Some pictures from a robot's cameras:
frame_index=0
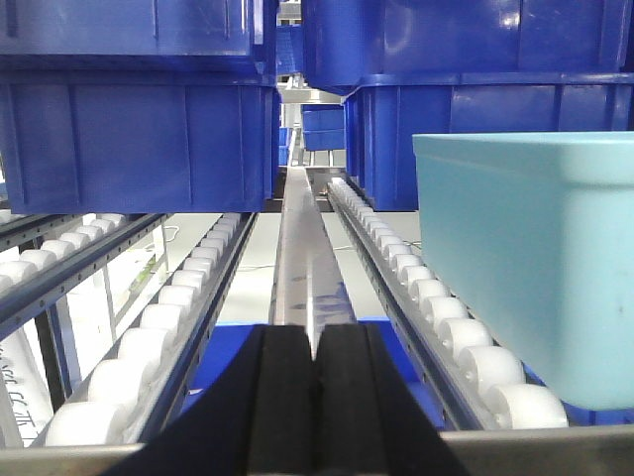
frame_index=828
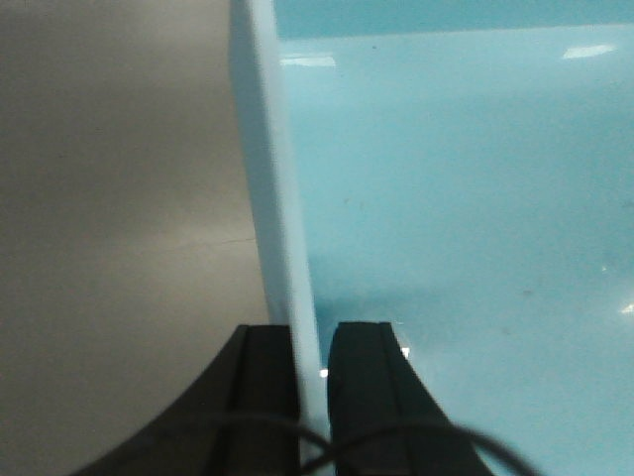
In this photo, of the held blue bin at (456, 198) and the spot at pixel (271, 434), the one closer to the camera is the spot at pixel (271, 434).
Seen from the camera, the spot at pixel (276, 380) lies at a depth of 3.4 inches.
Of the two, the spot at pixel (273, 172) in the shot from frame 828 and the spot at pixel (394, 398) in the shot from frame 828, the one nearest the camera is the spot at pixel (394, 398) in the shot from frame 828.
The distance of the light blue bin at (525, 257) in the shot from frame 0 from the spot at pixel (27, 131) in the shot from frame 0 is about 22.2 inches.
